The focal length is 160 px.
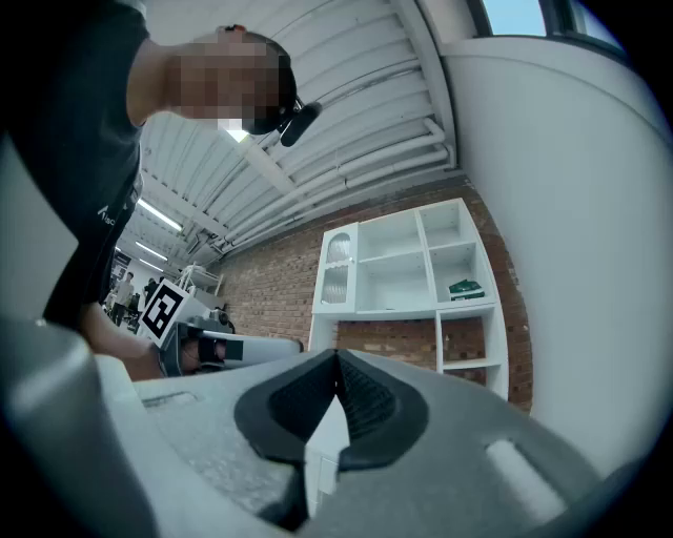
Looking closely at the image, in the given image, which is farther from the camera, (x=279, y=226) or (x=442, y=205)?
(x=279, y=226)

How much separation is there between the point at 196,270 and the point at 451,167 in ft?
13.474

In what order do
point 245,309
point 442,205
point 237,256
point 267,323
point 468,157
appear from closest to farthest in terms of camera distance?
point 442,205 < point 468,157 < point 267,323 < point 245,309 < point 237,256

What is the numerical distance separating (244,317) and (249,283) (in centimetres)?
54.4

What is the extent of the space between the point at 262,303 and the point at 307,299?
75.9 centimetres

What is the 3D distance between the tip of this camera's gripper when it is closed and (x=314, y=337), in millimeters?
945

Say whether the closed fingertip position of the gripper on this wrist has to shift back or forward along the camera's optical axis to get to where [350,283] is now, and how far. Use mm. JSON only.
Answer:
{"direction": "forward", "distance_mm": 844}

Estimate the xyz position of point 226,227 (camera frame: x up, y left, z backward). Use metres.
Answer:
(0.887, 2.399, -2.950)

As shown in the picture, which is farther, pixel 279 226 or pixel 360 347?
pixel 279 226

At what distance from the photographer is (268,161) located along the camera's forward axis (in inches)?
63.40

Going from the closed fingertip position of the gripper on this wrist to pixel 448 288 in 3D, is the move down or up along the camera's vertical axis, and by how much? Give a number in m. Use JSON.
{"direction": "down", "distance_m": 0.046}

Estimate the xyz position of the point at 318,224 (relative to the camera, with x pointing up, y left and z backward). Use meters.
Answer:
(0.569, 0.257, -1.982)

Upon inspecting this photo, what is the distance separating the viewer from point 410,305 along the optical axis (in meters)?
0.963

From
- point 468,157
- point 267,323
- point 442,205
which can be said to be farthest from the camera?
point 267,323

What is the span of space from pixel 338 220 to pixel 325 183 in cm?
44.1

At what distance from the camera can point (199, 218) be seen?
8.321 ft

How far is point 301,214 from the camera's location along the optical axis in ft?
6.562

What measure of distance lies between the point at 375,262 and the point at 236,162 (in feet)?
7.329

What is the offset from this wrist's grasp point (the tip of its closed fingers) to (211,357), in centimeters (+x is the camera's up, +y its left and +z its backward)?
(-3.9, 12.3, -1.9)

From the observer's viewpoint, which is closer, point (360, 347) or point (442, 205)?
point (442, 205)

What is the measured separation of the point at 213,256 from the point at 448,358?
4.790 m

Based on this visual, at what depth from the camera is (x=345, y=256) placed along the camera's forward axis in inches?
42.65

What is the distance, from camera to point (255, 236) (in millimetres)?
2447

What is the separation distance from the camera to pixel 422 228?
882 millimetres

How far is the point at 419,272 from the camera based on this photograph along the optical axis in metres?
1.021

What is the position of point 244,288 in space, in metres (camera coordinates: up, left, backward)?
(-0.311, 1.466, -2.265)

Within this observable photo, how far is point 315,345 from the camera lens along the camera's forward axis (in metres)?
0.953
